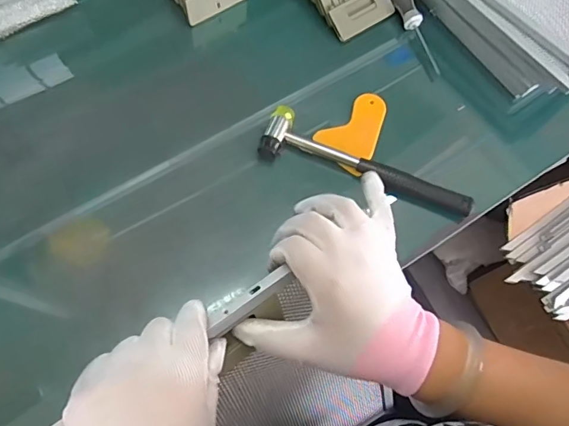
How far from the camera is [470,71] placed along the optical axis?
61.8cm

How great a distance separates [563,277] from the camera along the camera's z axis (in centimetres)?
67.7

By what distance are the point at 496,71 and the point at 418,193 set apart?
0.648 feet

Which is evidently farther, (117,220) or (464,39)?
(117,220)

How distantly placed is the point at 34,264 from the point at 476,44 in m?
0.882

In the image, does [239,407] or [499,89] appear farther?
[499,89]

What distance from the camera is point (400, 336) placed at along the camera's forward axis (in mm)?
328

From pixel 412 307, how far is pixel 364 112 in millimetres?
282

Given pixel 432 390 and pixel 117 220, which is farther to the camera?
pixel 117 220

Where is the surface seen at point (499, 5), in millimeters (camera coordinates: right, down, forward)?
(242, -235, 540)

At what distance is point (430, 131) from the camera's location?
1.407 meters

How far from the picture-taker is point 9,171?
871 millimetres

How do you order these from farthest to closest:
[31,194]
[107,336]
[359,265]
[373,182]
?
[107,336]
[31,194]
[373,182]
[359,265]

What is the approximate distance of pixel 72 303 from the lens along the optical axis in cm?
99.9

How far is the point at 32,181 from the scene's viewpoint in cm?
90.2

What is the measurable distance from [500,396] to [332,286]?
148 millimetres

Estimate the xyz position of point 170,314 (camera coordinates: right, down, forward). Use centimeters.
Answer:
(-27.4, 24.4, 110.3)

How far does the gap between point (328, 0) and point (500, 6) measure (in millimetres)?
197

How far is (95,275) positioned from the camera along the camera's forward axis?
101.1 centimetres

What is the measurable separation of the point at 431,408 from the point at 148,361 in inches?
8.33

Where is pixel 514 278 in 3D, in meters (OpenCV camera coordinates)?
(0.334, 0.097, 0.692)

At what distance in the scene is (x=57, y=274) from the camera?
970 mm

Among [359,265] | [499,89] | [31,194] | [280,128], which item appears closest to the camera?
[359,265]
